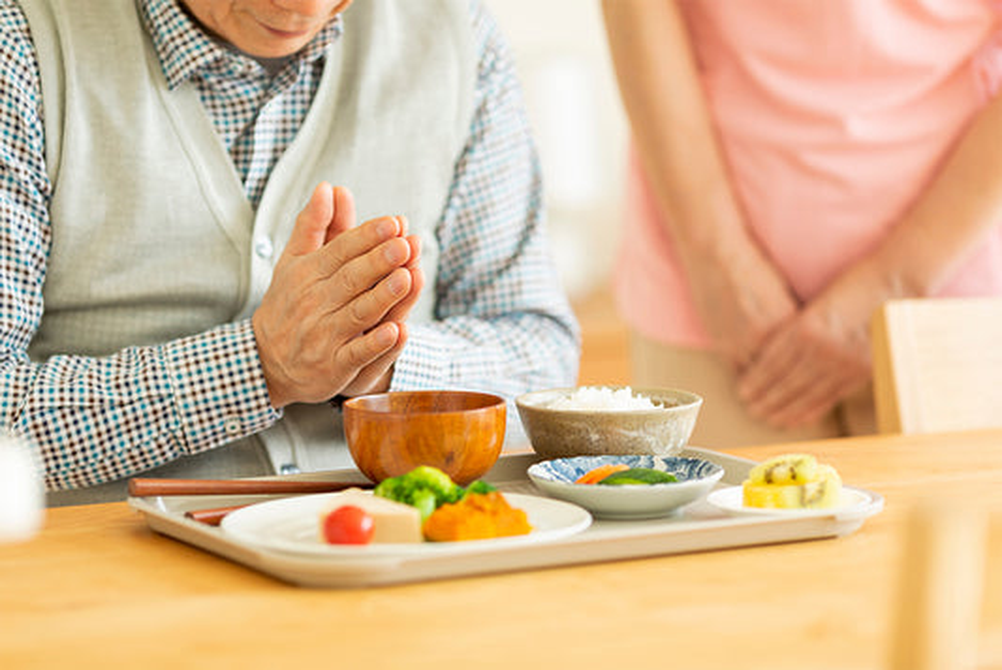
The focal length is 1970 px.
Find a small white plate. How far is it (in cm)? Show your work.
Pixel: (307, 539)
Opposite edges: (224, 531), (589, 524)
Size in pixels = √((589 - 224)² + (531 - 524)²) = 365 px
Real size ≈ 24.1 cm
Distance = focal length · real size / size in pixels = 1970 · 24.1 / 365 = 130.1 cm
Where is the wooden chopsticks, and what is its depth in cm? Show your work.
Pixel: (232, 490)
Opposite edges: (128, 494), (371, 486)
Size in pixels = √((371 - 128)² + (494 - 486)²) = 243 px
Real size ≈ 17.0 cm
Distance = focal length · real size / size in pixels = 1970 · 17.0 / 243 = 137.8 cm
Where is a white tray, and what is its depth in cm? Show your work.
Pixel: (529, 556)
Opposite edges: (151, 527), (878, 510)
Size in pixels = √((878 - 151)² + (527 - 510)²) = 727 px
Real size ≈ 47.0 cm
Distance = focal length · real size / size in pixels = 1970 · 47.0 / 727 = 127.4 cm
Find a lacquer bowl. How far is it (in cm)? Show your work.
Pixel: (425, 433)
Opposite edges: (344, 433), (502, 431)
Size in pixels = √((502 - 344)² + (433 - 431)²) = 158 px
Real size ≈ 11.1 cm
Distance = focal length · real size / size in pixels = 1970 · 11.1 / 158 = 138.4 cm
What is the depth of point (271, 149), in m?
1.81
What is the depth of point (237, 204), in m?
1.77
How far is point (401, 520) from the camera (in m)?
1.25
